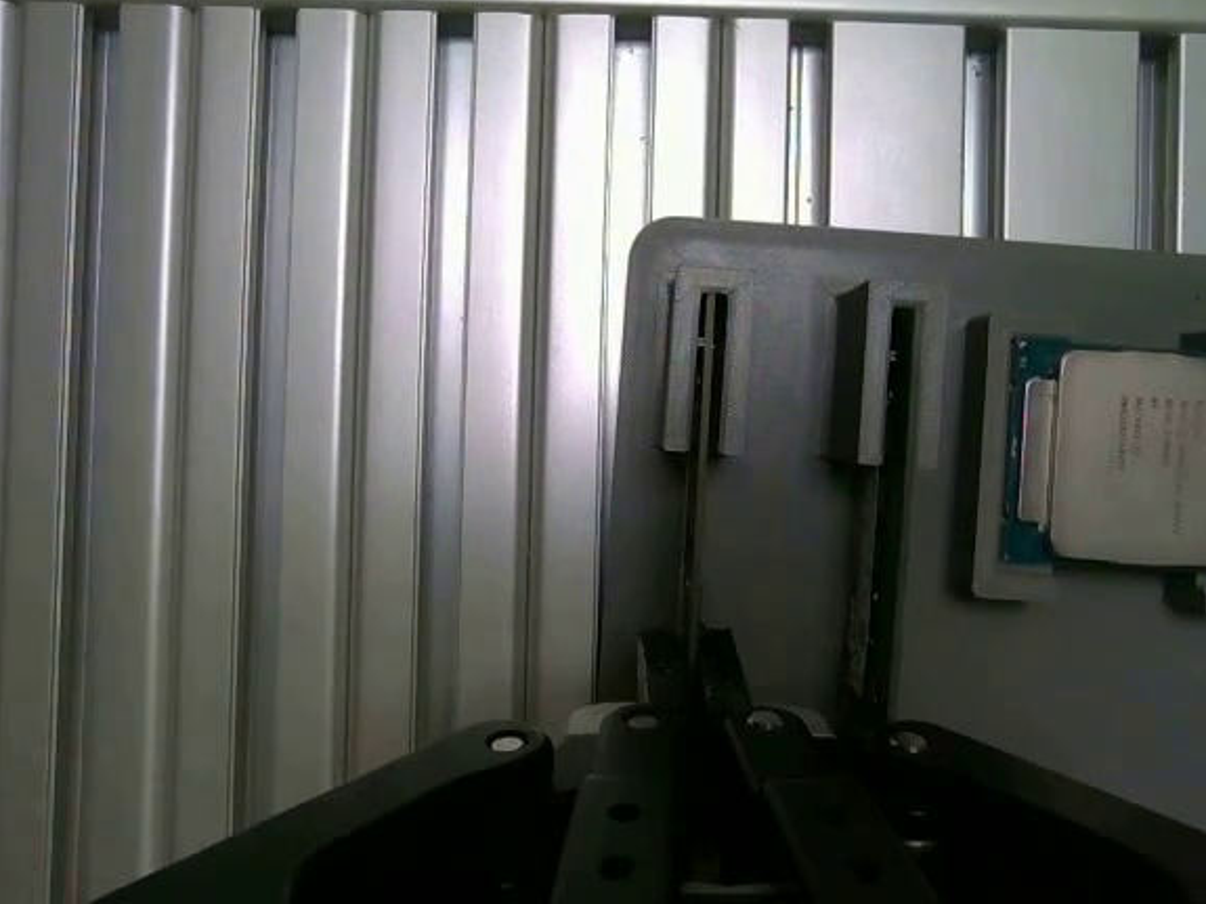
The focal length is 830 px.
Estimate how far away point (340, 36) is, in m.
0.19
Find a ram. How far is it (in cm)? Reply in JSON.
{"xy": [693, 506], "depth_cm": 16.3}
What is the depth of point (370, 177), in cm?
18.6
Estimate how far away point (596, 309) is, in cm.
18.4
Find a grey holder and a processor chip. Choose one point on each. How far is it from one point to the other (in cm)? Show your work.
Grey holder: at (789, 571), depth ≈ 17.6 cm
Processor chip: at (1133, 458), depth ≈ 16.2 cm
Offset in the image plane ≈ 7.0 cm
Depth offset = 17.6 - 16.2 = 1.4 cm
Straight-line distance = sqrt(offset in the image plane^2 + depth offset^2) = sqrt(7.0^2 + 1.4^2) = 7.1 cm
